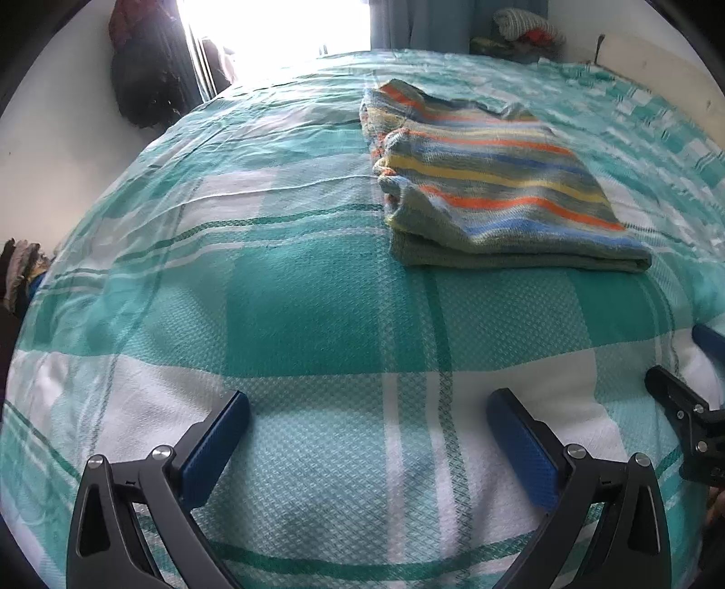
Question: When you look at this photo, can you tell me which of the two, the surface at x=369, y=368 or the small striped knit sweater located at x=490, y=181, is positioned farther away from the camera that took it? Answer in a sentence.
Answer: Ranking the surface at x=369, y=368 and the small striped knit sweater located at x=490, y=181 by depth, the farther comes out as the small striped knit sweater located at x=490, y=181.

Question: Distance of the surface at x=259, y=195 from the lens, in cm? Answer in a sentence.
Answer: In this image, the depth of the surface at x=259, y=195 is roughly 17.3 cm.

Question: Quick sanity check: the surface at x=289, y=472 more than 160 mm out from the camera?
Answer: No

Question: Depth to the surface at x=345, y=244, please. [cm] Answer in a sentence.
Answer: From the viewpoint of this photo, the surface at x=345, y=244 is 13.2 cm away.

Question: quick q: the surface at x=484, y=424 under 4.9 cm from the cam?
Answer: No

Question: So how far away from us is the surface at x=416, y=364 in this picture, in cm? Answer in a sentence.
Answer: In this image, the depth of the surface at x=416, y=364 is roughly 9.6 cm.

